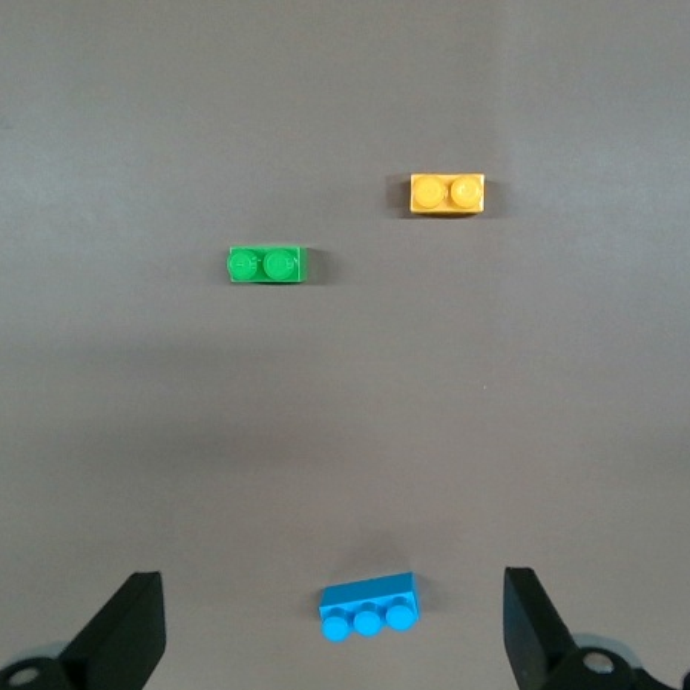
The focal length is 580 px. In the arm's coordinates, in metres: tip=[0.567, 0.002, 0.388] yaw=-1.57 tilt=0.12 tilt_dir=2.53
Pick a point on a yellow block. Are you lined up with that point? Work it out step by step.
Yellow block: at (438, 193)
Spot straight below the gripper: (389, 352)
Error right in the image ~ 0.044 m
Error up in the image ~ 0.142 m
Image right, in the arm's axes = (cos(yaw), sin(yaw)) = (cos(-1.57), sin(-1.57)) = (0.001, -1.000)
Image up, in the arm's axes = (-sin(yaw), cos(yaw)) = (1.000, 0.001)
Move = error right * image right + error up * image up = 0.044 * (0.001, -1.000) + 0.142 * (1.000, 0.001) = (0.142, -0.044) m
New position = tip + move = (0.567, 0.002) + (0.142, -0.044) = (0.709, -0.042) m
Distance to move = sqrt(0.142**2 + (-0.044)**2) = 0.149 m
Lined up (within 0.02 m)? 0.149 >= 0.02, so no
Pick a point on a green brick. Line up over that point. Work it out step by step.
Green brick: at (254, 263)
Spot straight below the gripper: (389, 352)
Error right in the image ~ -0.112 m
Error up in the image ~ 0.086 m
Image right, in the arm's axes = (cos(yaw), sin(yaw)) = (cos(-1.57), sin(-1.57)) = (0.001, -1.000)
Image up, in the arm's axes = (-sin(yaw), cos(yaw)) = (1.000, 0.001)
Move = error right * image right + error up * image up = -0.112 * (0.001, -1.000) + 0.086 * (1.000, 0.001) = (0.086, 0.112) m
New position = tip + move = (0.567, 0.002) + (0.086, 0.112) = (0.653, 0.114) m
Distance to move = sqrt(0.086**2 + 0.112**2) = 0.141 m
Already lined up (within 0.02 m)? 0.141 >= 0.02, so no
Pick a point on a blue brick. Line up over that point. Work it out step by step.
Blue brick: at (362, 607)
Spot straight below the gripper: (389, 352)
Error right in the image ~ -0.027 m
Error up in the image ~ -0.241 m
Image right, in the arm's axes = (cos(yaw), sin(yaw)) = (cos(-1.57), sin(-1.57)) = (0.001, -1.000)
Image up, in the arm's axes = (-sin(yaw), cos(yaw)) = (1.000, 0.001)
Move = error right * image right + error up * image up = -0.027 * (0.001, -1.000) + (-0.241) * (1.000, 0.001) = (-0.241, 0.027) m
New position = tip + move = (0.567, 0.002) + (-0.241, 0.027) = (0.326, 0.029) m
Distance to move = sqrt((-0.241)**2 + 0.027**2) = 0.243 m
Already lined up (within 0.02 m)? 0.243 >= 0.02, so no
